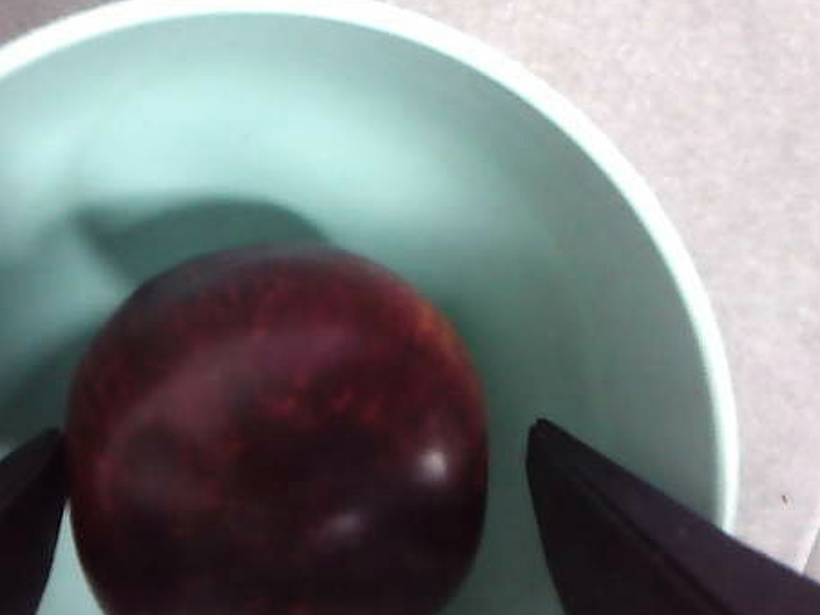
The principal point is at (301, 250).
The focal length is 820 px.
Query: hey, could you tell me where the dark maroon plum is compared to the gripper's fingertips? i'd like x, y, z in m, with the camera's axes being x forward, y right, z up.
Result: (-0.027, -0.004, 0.006)
